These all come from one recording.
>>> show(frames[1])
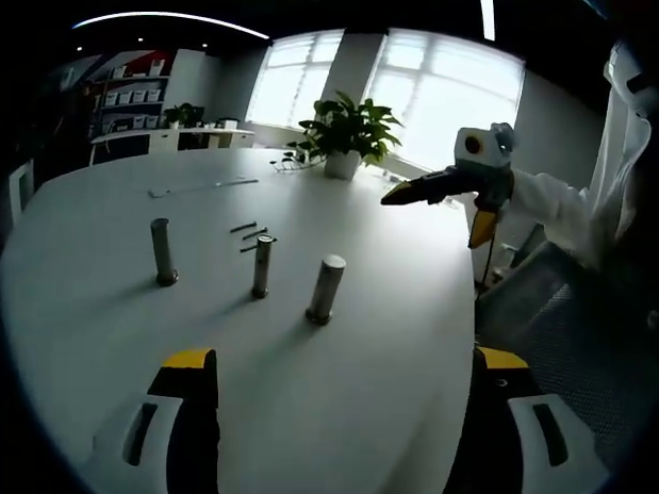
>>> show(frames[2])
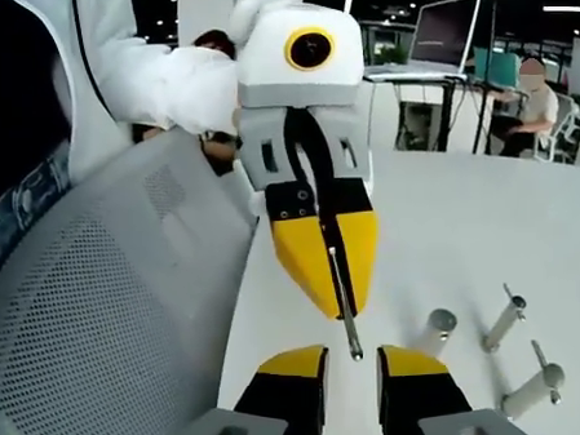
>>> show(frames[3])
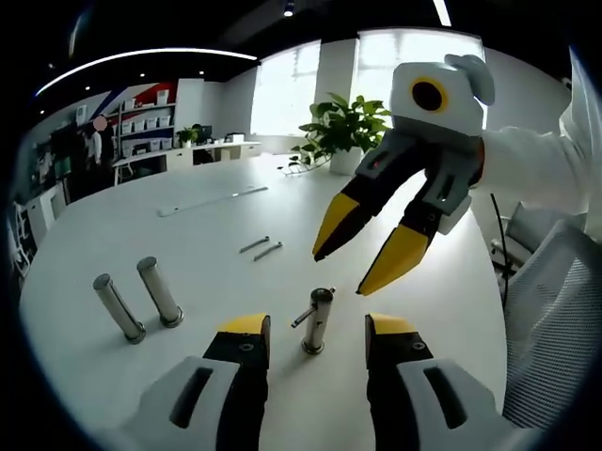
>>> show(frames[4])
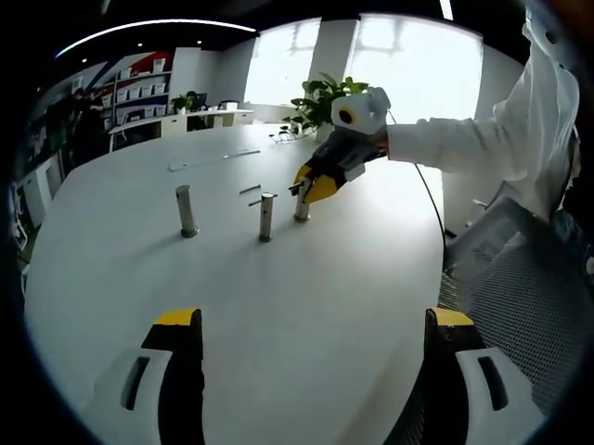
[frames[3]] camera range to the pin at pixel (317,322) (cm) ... 11.9
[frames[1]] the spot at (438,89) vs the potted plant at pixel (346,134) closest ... potted plant at pixel (346,134)
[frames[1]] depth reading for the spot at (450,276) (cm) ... 37.3
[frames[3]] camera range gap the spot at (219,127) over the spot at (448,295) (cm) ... 431.2
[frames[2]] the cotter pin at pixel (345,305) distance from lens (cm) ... 10.9
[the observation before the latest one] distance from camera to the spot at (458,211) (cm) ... 10.5
